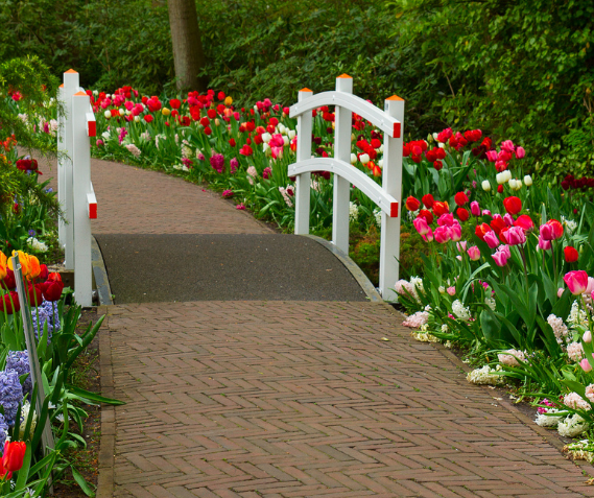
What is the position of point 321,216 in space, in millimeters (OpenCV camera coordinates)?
(222, -298, 9864)

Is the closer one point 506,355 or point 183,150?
point 506,355

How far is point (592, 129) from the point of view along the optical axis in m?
9.98

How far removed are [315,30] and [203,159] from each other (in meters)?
4.33

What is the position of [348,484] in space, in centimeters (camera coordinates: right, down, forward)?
(21, 98, 438)

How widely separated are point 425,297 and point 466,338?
0.72m

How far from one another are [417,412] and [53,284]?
6.22 feet

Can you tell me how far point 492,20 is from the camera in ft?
35.4

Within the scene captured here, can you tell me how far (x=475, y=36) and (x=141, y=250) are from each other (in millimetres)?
4522

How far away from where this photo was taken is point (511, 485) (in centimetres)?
446

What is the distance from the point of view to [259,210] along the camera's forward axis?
10.9m

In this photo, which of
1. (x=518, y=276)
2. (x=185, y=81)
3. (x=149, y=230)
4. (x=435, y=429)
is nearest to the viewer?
(x=435, y=429)

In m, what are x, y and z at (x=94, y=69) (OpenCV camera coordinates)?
(-3.95, -3.50, 20.90)

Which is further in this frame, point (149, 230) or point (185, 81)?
point (185, 81)

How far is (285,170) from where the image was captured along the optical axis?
35.0ft

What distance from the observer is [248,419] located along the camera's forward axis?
5.10 m

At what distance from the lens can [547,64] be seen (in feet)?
34.1

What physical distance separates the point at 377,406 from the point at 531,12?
243 inches

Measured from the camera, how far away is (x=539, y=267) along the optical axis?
6.01 meters

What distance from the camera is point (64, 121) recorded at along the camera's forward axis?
825 centimetres

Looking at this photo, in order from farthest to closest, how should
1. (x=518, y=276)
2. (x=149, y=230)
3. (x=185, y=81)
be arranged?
1. (x=185, y=81)
2. (x=149, y=230)
3. (x=518, y=276)

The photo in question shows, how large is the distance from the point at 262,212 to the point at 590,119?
3.26 metres
